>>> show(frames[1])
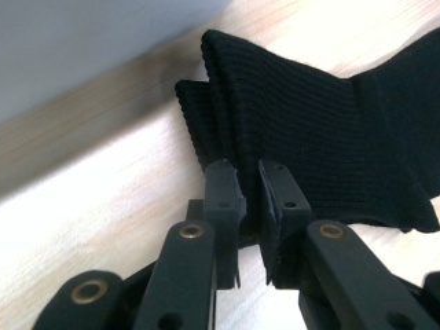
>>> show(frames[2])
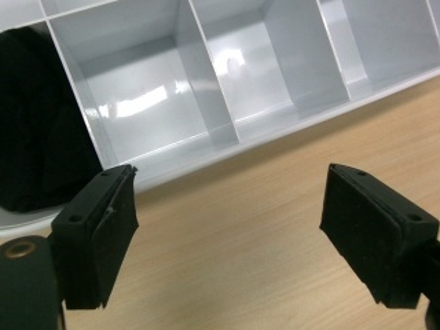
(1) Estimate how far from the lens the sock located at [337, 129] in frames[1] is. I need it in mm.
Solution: About 164 millimetres.
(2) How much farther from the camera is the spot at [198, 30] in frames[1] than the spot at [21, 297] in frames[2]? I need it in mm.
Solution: 99 millimetres.
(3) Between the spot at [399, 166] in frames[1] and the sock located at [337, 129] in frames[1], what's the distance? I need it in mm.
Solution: About 45 millimetres.
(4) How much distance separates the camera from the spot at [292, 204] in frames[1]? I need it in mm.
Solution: About 79 millimetres.
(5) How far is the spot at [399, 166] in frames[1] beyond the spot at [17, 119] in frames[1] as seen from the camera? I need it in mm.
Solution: About 56 millimetres.
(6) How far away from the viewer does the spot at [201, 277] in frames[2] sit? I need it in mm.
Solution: About 194 millimetres.
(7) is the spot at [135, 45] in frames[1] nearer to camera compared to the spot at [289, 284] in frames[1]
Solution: No.
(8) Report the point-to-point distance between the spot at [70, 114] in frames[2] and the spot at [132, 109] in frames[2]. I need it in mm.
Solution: About 56 millimetres.
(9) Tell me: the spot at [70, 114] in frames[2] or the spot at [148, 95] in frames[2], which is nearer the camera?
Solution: The spot at [70, 114] in frames[2].
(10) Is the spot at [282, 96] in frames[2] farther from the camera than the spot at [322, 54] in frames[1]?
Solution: Yes.
